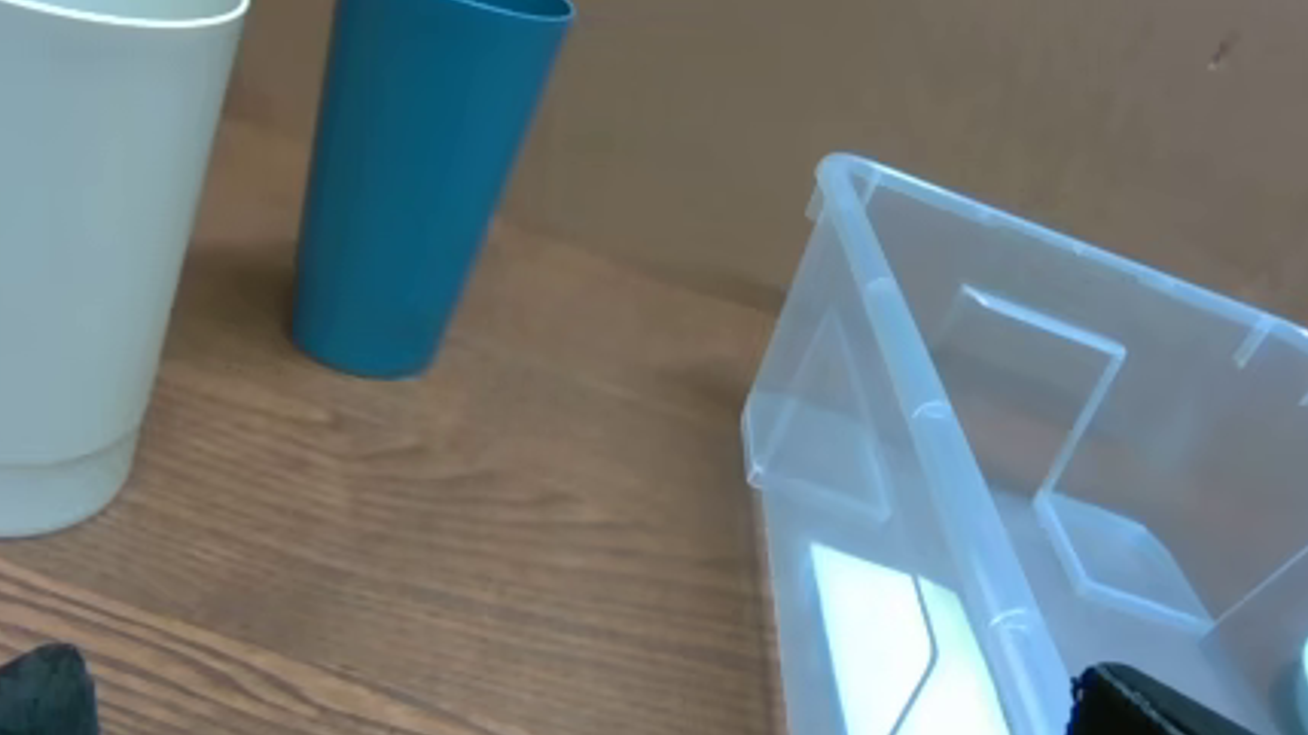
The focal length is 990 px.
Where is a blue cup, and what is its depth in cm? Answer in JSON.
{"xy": [446, 35], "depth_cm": 33.9}
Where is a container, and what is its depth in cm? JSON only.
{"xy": [1083, 468], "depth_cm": 51.4}
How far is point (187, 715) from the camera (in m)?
0.262
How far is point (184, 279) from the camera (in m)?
0.437
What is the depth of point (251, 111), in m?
0.604
